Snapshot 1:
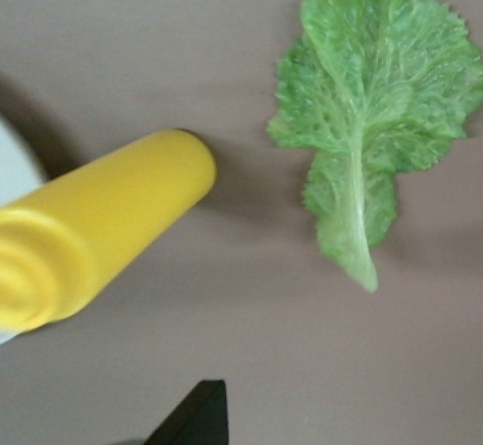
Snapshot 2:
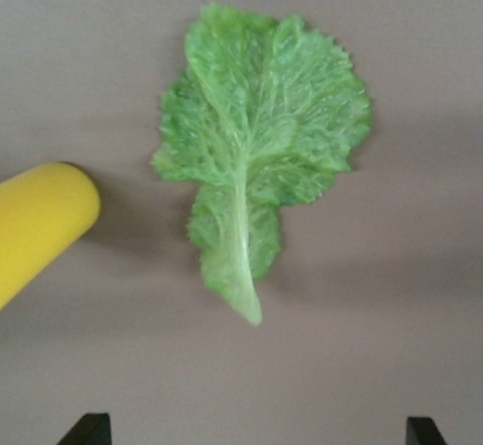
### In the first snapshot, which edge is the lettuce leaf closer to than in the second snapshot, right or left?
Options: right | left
right

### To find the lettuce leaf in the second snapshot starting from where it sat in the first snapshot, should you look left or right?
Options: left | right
left

